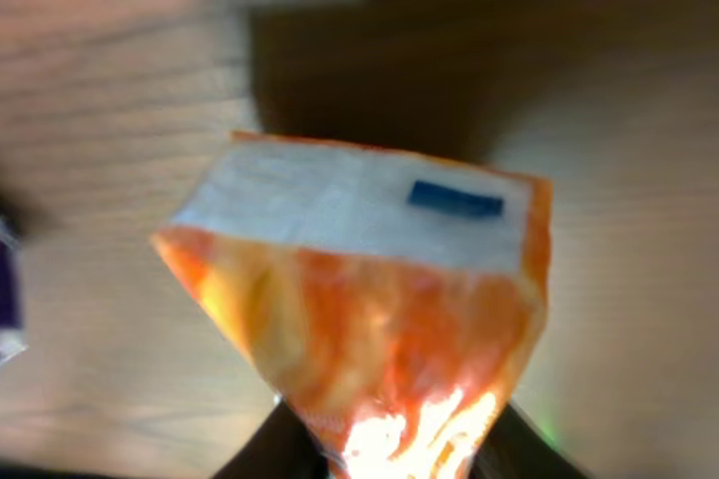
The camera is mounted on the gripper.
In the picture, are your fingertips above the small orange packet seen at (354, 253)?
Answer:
no
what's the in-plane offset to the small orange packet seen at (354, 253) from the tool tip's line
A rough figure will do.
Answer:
0 cm to the left / 5 cm up
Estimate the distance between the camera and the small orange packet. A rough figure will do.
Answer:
6 cm
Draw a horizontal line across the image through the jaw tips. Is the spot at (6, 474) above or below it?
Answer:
below
